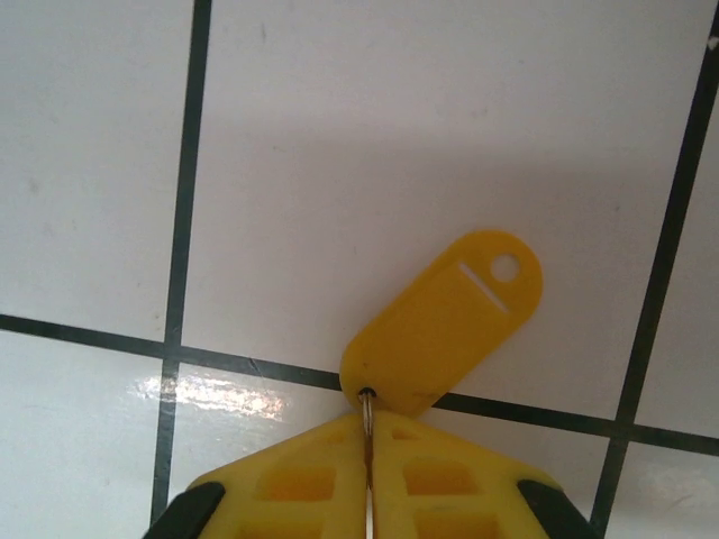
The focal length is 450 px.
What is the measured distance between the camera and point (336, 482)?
0.213 feet

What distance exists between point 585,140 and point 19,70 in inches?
4.69

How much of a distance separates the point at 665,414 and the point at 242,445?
0.303 ft

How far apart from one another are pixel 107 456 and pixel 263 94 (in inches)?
3.60

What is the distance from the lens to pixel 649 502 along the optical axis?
3.74 inches

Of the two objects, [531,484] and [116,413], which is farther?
[116,413]

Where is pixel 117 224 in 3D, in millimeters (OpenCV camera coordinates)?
(-53, -11, 97)

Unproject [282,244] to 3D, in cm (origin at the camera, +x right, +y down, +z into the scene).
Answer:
(-1.6, -0.6, 9.5)

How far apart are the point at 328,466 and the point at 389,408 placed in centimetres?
2.8

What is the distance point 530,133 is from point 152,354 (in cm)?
9.4

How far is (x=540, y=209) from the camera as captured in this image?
8.9 cm

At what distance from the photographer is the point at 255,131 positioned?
92 mm

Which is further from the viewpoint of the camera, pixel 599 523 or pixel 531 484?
pixel 599 523

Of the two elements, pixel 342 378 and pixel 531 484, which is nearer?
pixel 531 484

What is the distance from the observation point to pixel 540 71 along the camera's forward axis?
0.280ft

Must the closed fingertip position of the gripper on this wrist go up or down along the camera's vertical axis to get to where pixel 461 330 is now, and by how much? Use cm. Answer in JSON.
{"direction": "up", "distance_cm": 2.3}

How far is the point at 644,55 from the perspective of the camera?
0.083m

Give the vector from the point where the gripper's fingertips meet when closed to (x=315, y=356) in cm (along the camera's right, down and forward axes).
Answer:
(-1.2, -1.6, 0.4)

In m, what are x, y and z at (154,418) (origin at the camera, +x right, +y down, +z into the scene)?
(-0.048, 0.034, 0.103)

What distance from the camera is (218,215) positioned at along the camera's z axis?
3.74 inches

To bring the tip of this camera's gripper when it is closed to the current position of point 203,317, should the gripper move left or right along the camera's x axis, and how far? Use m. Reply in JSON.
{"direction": "left", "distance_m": 0.037}

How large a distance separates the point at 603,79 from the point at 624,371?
0.059 meters

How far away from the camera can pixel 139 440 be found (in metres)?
0.104

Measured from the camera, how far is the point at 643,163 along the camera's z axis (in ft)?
0.282

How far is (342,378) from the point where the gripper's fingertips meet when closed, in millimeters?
13
